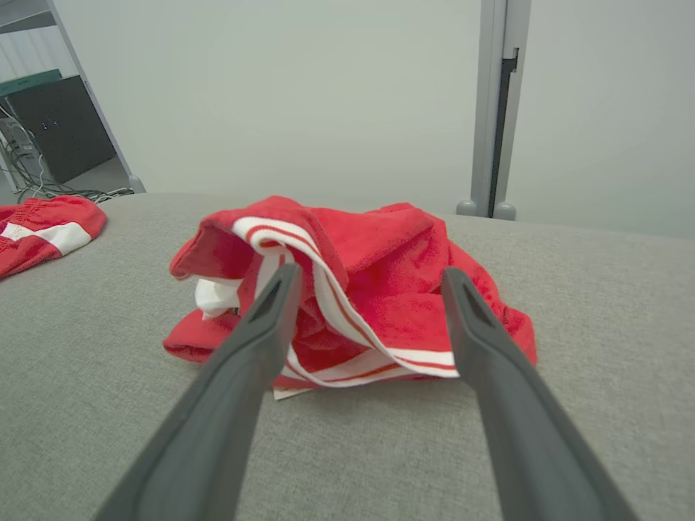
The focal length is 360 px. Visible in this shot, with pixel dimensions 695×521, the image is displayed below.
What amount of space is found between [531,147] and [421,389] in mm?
516

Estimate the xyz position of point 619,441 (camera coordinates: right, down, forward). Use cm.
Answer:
(14.2, 9.5, 17.2)

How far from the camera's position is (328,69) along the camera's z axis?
0.643 metres

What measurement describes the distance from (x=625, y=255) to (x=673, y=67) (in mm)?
340

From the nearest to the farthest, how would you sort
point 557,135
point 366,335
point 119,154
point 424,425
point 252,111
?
point 366,335, point 424,425, point 557,135, point 252,111, point 119,154

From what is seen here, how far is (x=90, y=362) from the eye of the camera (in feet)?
0.922

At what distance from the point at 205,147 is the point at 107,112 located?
0.325 meters

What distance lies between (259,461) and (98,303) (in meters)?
0.243

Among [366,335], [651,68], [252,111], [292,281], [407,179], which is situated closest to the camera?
[292,281]

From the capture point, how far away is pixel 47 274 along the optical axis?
0.407 meters

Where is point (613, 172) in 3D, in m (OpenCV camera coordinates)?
(0.426, -0.141, 0.529)

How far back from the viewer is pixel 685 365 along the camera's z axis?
0.199 metres

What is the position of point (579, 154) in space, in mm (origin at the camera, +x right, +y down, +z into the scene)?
(374, -172, 539)

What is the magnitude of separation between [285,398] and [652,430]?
0.680 feet

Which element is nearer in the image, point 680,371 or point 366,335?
point 366,335

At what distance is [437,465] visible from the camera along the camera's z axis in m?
0.179

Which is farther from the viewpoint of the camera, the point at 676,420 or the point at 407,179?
the point at 407,179

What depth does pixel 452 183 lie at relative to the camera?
2.167 feet

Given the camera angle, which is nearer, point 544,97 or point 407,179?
point 544,97

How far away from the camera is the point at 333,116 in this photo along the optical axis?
0.692 meters

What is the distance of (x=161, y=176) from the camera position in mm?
1035

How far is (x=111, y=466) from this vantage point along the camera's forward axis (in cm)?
21.2

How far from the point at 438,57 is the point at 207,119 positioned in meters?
0.549
